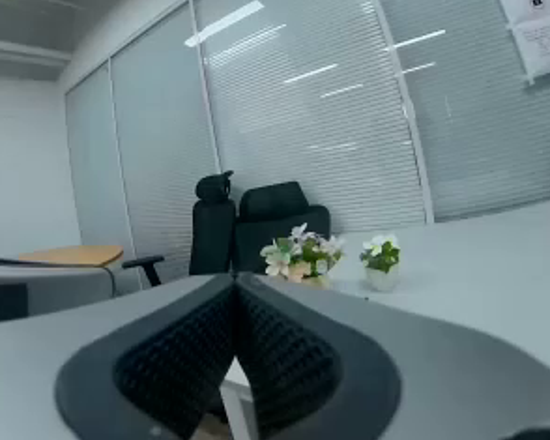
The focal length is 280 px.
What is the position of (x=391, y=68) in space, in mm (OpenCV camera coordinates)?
(560, -657, 1139)

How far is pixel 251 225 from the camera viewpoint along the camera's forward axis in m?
1.45

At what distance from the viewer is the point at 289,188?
1420 millimetres

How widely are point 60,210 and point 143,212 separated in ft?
4.34

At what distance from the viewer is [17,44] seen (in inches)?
68.91

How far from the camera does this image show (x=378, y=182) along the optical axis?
4.268 feet

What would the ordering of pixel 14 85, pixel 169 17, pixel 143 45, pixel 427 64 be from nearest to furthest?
pixel 427 64 < pixel 169 17 < pixel 143 45 < pixel 14 85

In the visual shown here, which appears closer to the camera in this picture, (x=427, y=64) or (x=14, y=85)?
(x=427, y=64)

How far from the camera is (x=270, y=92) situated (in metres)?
1.42

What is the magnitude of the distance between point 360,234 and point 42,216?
2998mm

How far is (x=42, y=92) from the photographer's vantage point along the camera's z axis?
234.2 cm

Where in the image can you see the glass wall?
[380, 109]

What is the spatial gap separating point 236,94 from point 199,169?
549 mm

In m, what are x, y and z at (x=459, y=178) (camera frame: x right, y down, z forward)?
(0.801, -0.137, 1.145)

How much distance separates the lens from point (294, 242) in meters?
0.81

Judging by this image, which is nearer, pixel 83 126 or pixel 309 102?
pixel 309 102

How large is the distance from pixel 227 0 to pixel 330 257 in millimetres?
1619

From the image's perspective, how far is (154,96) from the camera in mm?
1823
